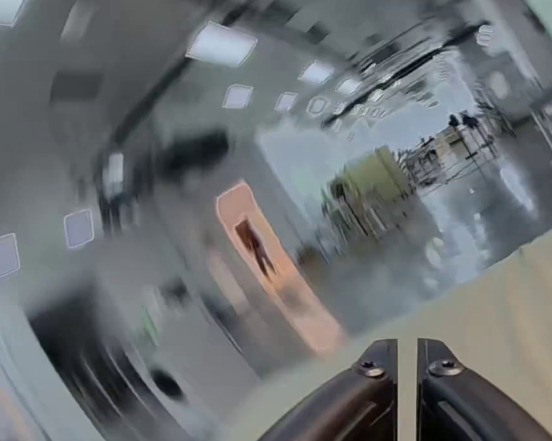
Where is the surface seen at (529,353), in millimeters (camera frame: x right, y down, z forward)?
(399, 239, 477)

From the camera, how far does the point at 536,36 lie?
3946 mm

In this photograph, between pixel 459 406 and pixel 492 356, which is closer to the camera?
pixel 459 406

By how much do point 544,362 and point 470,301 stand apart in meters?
0.399

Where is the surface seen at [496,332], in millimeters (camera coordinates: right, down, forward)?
(420, 239, 612)

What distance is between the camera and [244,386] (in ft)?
8.780

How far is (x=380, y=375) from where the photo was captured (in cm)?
8.2

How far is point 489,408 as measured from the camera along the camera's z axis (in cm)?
6.1

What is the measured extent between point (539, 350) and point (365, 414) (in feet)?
1.897

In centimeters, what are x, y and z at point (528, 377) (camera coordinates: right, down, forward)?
(36.3, 26.0, 43.3)

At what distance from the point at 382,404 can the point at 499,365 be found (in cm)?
60.5

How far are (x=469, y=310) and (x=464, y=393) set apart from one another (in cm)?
84.7

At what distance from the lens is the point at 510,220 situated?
2387mm

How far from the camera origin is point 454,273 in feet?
8.049

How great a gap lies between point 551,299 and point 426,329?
1.270ft

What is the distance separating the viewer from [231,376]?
266.3 centimetres

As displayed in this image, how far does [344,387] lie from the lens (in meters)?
0.080

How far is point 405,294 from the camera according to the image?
292.1 cm

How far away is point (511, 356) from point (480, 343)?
0.389 ft
